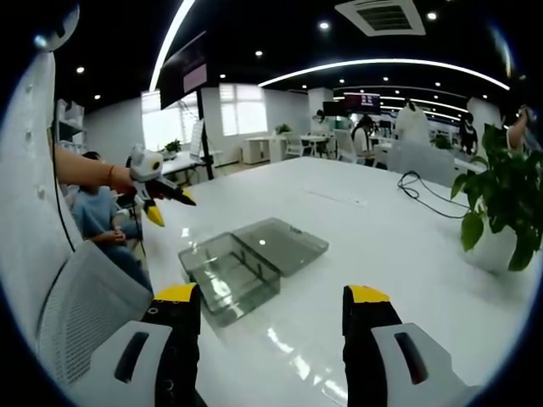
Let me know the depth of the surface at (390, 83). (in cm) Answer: 356.8 centimeters
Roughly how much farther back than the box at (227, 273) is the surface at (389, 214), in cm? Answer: 13.8 centimeters
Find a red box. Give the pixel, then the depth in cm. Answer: I can't answer that: there isn't a red box in the photo.
